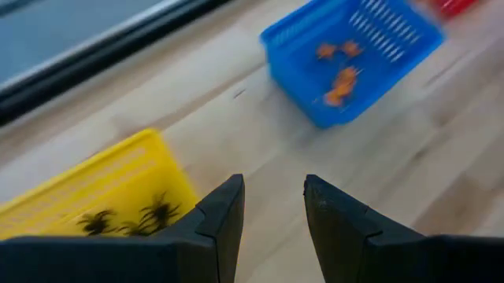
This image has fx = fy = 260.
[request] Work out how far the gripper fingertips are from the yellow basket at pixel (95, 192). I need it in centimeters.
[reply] 17.9 centimetres, roughly.
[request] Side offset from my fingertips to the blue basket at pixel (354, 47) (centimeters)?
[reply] 10.7 centimetres to the right, more or less.
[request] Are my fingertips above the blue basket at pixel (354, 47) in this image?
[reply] No.
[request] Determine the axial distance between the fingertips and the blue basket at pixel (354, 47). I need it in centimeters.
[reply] 22.1 centimetres forward.
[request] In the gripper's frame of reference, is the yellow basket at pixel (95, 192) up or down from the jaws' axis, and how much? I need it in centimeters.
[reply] It's 5.7 centimetres down.
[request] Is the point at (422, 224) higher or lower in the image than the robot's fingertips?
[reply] In the image, the point at (422, 224) appears lower than the robot's fingertips.
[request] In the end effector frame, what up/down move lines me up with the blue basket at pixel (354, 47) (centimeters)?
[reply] Just 6.0 centimetres up.
